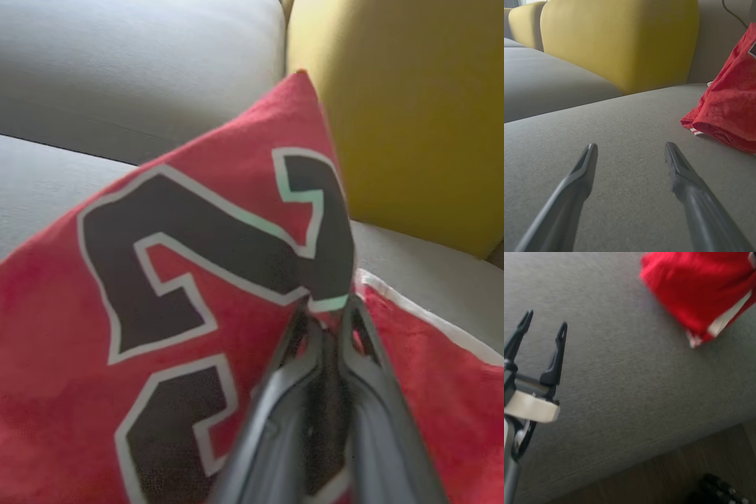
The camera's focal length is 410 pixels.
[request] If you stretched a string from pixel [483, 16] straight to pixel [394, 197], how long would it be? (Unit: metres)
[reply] 0.202 m
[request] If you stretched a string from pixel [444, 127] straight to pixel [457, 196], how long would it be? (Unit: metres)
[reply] 0.089 m
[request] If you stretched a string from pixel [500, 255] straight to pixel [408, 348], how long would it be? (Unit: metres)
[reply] 0.370 m
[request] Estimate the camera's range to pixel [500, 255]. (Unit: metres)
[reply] 0.488 m
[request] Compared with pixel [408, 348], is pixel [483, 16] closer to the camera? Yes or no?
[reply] No
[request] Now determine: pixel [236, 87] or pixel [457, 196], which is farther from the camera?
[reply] Pixel [236, 87]
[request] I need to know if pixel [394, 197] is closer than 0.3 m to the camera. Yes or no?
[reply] No
